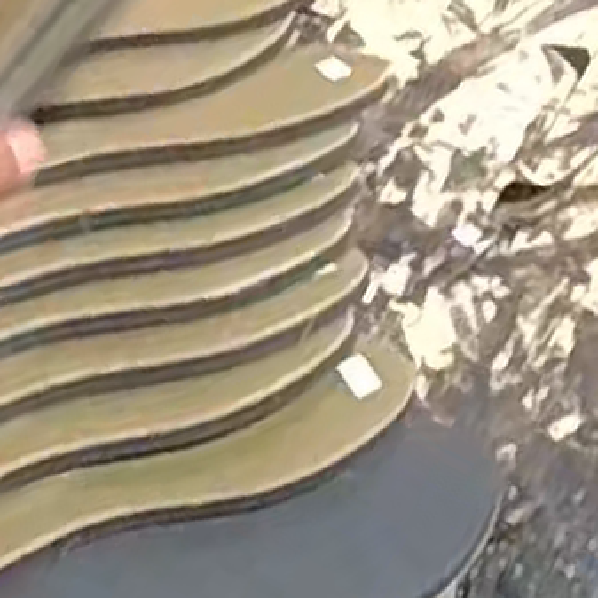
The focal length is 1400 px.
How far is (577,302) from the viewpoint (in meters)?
0.699

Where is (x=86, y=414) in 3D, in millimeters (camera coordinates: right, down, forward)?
(-95, 51, 645)

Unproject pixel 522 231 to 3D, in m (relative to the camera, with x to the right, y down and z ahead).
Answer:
(0.115, -0.035, 0.717)

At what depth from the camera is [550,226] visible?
2.354 ft

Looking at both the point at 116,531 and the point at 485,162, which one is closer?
the point at 116,531

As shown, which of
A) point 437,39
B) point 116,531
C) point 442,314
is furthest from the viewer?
point 437,39

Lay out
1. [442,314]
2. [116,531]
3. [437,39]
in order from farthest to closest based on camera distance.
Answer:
[437,39] → [442,314] → [116,531]

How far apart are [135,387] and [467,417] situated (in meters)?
0.158

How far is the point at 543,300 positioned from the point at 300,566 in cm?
18.4

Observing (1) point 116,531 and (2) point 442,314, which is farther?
(2) point 442,314

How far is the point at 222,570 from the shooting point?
0.628 m

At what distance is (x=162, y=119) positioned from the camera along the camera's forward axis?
702 mm

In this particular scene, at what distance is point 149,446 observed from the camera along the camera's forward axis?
0.640 meters

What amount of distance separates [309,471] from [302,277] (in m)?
0.091

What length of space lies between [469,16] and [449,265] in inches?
6.28

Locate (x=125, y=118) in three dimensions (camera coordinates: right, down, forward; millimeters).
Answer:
(-87, -91, 701)

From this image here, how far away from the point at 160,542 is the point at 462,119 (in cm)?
27.5

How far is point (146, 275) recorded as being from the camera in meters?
0.670

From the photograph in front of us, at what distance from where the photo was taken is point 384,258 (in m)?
0.709

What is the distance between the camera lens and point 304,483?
63.4cm

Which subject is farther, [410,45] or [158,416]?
[410,45]

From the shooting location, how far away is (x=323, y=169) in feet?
2.242

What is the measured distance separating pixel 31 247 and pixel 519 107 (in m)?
0.268
